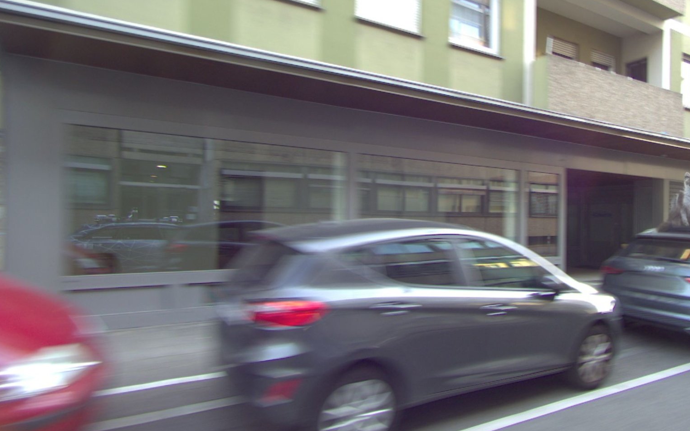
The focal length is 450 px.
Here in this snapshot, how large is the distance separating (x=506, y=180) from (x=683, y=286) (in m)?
4.14

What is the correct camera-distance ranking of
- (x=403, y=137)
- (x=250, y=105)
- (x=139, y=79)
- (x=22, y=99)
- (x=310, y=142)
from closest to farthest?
1. (x=22, y=99)
2. (x=139, y=79)
3. (x=250, y=105)
4. (x=310, y=142)
5. (x=403, y=137)

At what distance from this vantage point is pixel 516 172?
8561 millimetres

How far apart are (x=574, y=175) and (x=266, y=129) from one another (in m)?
9.46

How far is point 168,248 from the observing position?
1076 centimetres

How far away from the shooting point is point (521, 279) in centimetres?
374

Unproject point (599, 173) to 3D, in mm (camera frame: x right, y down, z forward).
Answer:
(6743, -1078, 11372)

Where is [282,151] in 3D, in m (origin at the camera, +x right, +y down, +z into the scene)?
(-1.63, -1.63, 12.01)

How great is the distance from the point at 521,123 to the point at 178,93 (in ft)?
19.2

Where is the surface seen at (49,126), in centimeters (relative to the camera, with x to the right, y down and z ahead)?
(-328, -95, 525)

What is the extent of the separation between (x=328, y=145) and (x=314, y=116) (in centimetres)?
46

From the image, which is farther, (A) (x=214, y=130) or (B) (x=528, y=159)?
(B) (x=528, y=159)

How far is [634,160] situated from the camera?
1045 cm

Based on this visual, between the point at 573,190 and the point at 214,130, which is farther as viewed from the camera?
the point at 573,190

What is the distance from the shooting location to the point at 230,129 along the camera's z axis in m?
6.10

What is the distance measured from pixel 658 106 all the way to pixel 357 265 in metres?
10.7

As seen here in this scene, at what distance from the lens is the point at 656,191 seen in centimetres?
1148

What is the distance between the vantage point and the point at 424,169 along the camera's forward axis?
13805 mm

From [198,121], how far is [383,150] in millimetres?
2804

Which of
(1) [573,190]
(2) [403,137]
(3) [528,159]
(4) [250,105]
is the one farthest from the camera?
(1) [573,190]

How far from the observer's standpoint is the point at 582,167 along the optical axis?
10.2 m

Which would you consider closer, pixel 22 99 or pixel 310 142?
pixel 22 99

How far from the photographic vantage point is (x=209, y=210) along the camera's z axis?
1113cm
